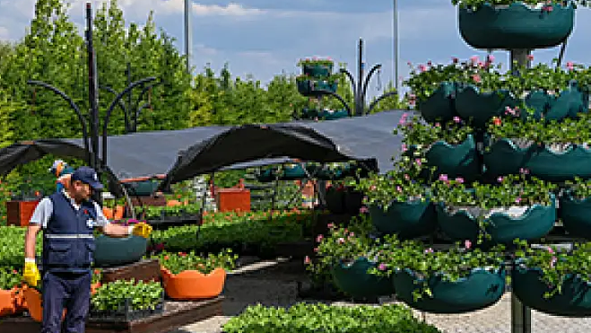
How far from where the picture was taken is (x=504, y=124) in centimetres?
658

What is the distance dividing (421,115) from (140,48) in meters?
25.7

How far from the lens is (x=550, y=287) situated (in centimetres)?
599

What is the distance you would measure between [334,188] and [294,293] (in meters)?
2.22

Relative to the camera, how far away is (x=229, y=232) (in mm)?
17340

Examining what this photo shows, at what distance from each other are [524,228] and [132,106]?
59.5ft

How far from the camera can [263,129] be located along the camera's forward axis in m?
12.1

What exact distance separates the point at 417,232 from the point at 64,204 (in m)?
2.97

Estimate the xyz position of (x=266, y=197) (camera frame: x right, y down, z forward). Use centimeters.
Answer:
(-76, 83, 2570)

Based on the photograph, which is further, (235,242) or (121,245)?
(235,242)

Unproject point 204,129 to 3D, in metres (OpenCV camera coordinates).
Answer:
(-1.60, -0.64, 17.00)

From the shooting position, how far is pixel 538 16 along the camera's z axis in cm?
679

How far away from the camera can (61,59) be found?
3172 cm

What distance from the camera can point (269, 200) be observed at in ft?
83.6

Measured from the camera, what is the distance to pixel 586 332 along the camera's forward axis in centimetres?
1025

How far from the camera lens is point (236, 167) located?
596 inches

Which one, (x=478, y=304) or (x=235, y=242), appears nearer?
(x=478, y=304)

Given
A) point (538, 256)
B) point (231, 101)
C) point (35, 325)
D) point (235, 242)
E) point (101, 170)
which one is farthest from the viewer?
point (231, 101)

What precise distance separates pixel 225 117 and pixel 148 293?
79.6ft

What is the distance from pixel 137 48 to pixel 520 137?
27.0 meters

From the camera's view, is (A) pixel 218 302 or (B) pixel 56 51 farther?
(B) pixel 56 51

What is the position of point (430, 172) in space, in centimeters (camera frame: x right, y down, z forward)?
(96, 4, 688)

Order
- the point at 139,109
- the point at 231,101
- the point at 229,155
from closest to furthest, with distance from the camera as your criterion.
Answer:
1. the point at 229,155
2. the point at 139,109
3. the point at 231,101
